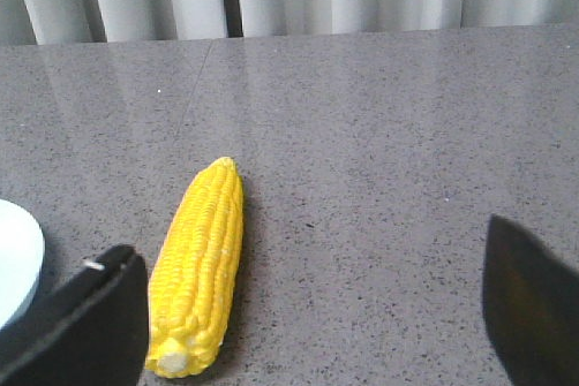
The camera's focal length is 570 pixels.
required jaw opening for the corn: 1.8 in.
